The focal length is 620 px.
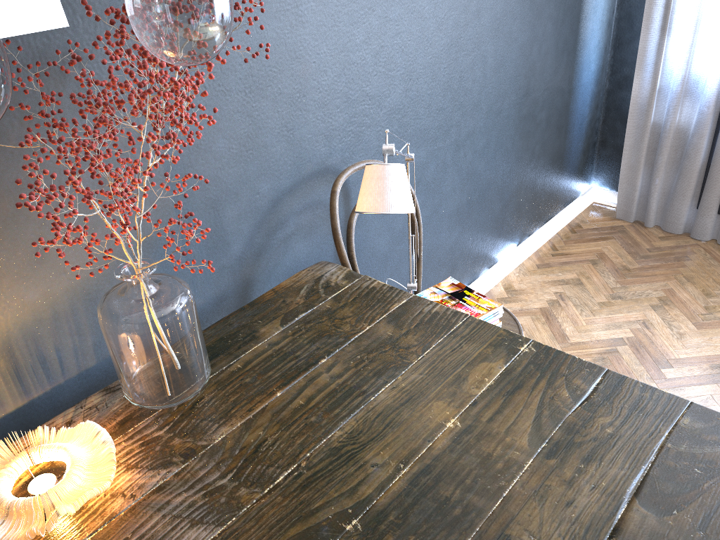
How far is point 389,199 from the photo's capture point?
1150mm

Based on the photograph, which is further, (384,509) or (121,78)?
(121,78)

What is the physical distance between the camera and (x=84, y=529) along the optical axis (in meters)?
1.02

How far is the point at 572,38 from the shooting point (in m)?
2.82

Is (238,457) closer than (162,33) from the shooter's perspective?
No

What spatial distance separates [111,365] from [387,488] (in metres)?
0.78

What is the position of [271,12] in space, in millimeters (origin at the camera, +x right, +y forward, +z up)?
(-216, 1513, 650)

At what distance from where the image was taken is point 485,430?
3.76 feet

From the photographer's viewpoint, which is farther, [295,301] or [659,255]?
[659,255]

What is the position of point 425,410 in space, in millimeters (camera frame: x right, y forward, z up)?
(126, 1200, -251)

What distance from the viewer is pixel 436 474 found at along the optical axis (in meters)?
1.07

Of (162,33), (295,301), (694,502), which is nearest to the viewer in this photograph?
(162,33)

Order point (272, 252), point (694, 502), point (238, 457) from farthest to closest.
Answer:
1. point (272, 252)
2. point (238, 457)
3. point (694, 502)

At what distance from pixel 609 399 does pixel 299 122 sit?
105 centimetres

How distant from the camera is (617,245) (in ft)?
10.3

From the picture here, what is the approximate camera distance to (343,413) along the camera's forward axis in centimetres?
121

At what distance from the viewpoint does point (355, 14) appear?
1.73 m

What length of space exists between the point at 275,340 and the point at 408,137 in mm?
982

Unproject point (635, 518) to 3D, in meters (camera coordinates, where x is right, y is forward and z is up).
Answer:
(0.43, 0.97, -0.37)

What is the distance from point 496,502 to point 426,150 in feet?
4.73

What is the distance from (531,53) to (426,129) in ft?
2.47

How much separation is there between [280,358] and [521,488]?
0.58 m

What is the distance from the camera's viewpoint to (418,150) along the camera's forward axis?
2160 mm
